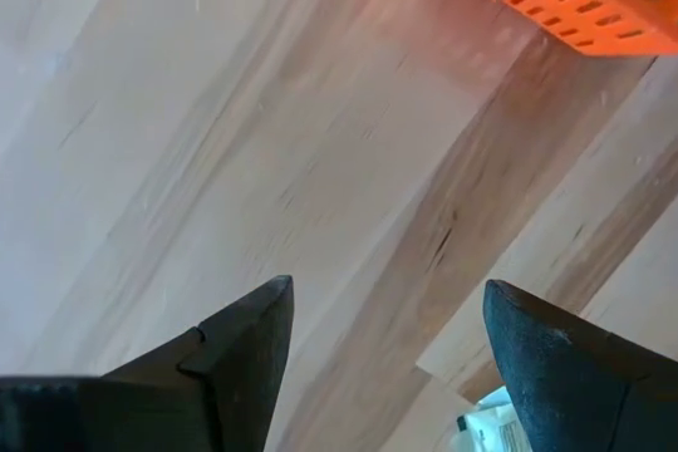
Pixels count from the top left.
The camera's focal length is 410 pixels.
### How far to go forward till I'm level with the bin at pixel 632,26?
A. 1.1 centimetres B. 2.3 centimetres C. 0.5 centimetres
B. 2.3 centimetres

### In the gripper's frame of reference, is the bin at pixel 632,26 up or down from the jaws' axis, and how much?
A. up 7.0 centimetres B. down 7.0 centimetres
A. up 7.0 centimetres

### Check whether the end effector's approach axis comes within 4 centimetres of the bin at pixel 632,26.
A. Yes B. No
B. No

